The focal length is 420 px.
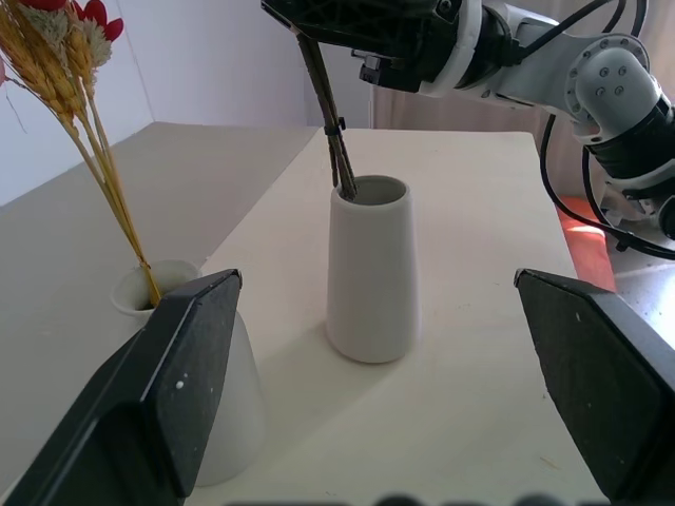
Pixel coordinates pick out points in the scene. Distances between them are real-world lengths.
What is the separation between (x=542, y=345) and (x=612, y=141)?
0.846 ft

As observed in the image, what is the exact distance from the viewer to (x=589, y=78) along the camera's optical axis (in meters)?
0.260

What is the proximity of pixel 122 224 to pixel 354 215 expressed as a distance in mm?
137

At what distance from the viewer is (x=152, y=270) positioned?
23.2cm

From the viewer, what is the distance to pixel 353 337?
1.076 ft

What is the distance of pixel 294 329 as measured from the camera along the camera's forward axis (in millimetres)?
378

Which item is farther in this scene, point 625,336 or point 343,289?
point 343,289

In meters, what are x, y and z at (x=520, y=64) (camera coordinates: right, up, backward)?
(0.118, 0.122, -0.265)

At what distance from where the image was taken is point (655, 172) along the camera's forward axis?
0.933 feet

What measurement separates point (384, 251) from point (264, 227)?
28.4 cm

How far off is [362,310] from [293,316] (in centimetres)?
10.1

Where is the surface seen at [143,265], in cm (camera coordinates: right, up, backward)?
(-10.6, -0.6, -22.6)

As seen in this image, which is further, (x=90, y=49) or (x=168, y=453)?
(x=90, y=49)

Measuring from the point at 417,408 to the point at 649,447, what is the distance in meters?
0.258

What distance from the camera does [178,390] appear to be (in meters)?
0.065

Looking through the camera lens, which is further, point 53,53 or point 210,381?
point 53,53

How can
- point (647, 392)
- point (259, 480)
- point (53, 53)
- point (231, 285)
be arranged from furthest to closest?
1. point (259, 480)
2. point (53, 53)
3. point (231, 285)
4. point (647, 392)

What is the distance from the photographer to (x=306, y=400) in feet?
1.043

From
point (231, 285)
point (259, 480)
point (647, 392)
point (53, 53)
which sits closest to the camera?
point (647, 392)

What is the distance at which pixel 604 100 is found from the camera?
0.264 m

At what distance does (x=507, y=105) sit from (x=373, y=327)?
0.190 metres

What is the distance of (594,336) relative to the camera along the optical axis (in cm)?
7.2

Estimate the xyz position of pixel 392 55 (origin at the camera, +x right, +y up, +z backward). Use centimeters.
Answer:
(3.1, 11.0, -23.0)
